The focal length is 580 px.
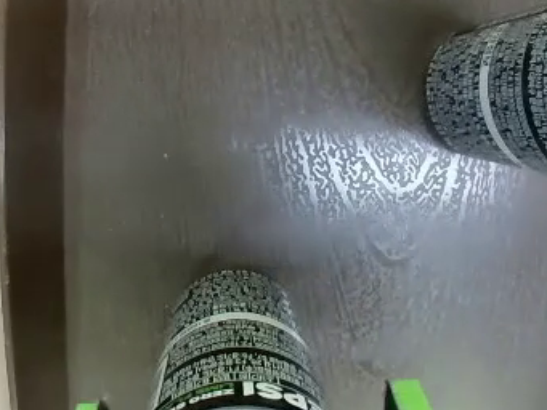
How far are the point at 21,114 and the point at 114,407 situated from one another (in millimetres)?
132

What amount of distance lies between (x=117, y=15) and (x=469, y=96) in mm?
130

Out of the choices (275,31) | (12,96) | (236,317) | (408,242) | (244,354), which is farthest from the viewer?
(408,242)

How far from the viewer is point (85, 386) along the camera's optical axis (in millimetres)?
234

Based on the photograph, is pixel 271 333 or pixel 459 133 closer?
pixel 271 333

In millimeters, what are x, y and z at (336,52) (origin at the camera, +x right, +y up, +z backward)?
(25, 59, -220)

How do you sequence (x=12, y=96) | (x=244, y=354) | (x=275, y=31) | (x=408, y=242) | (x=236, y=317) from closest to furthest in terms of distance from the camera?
1. (x=244, y=354)
2. (x=236, y=317)
3. (x=12, y=96)
4. (x=275, y=31)
5. (x=408, y=242)

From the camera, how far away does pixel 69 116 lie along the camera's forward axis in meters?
0.21

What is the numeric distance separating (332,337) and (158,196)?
0.09 metres

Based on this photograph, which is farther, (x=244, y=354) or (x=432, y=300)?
(x=432, y=300)

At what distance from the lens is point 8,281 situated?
199mm

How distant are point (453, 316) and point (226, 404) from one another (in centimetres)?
15.6

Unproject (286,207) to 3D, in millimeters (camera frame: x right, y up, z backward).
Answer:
(5, -1, -229)

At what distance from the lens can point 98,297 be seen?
227 millimetres

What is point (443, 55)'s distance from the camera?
20.7 centimetres

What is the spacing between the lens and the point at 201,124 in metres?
0.22

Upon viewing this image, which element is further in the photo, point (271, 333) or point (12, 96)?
point (12, 96)

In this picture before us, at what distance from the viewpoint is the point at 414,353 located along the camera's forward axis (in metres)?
0.25

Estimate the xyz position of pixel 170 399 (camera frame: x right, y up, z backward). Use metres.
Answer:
(-0.023, -0.045, -0.129)

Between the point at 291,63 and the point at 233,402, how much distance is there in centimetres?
14.0

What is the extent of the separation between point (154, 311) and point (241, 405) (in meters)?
0.12

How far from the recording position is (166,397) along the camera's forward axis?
131mm

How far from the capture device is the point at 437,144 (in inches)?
9.08
